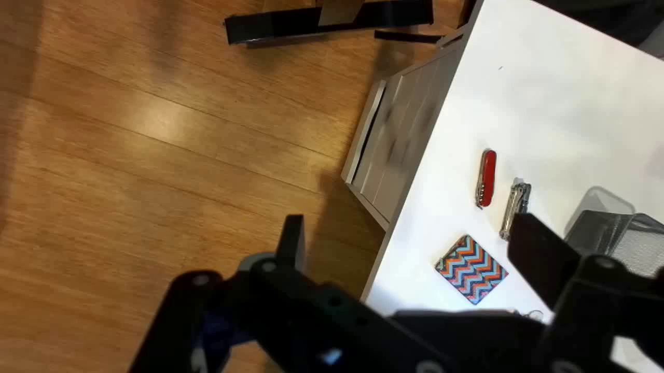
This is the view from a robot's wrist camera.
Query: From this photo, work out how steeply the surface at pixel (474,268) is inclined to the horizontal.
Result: 1°
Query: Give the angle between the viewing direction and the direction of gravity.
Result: 11°
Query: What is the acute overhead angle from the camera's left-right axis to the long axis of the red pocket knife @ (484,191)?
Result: 87°
